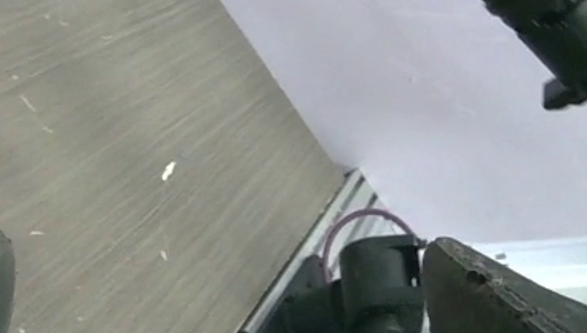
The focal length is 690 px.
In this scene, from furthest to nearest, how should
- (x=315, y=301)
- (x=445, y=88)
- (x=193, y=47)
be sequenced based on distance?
1. (x=445, y=88)
2. (x=193, y=47)
3. (x=315, y=301)

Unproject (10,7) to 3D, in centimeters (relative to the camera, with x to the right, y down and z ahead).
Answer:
(-24.6, -13.9, 57.5)

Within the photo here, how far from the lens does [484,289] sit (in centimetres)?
11.3

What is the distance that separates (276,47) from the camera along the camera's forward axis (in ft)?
2.906

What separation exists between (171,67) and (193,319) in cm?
27.5

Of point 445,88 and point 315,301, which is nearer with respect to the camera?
point 315,301

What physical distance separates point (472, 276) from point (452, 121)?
75.8 centimetres

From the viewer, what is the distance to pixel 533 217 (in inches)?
34.17

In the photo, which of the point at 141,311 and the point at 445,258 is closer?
the point at 445,258

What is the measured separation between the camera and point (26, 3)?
59.4 centimetres

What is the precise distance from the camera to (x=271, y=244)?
0.718 meters

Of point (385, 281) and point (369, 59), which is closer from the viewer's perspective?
point (385, 281)

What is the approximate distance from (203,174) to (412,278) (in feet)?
0.742

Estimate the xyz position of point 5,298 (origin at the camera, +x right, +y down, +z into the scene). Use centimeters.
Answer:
(-6.0, 2.8, 13.8)

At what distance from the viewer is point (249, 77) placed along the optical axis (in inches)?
32.95

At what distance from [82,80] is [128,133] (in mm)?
63

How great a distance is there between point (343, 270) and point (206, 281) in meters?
0.123

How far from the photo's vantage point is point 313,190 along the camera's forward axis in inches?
32.84

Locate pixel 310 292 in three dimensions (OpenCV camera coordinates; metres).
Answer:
(0.014, 0.120, 0.664)

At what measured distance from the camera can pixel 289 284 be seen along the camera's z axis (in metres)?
0.702

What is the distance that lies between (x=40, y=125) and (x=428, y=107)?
1.593ft

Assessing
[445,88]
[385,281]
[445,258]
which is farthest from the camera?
[445,88]

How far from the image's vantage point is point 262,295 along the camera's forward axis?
0.671 meters
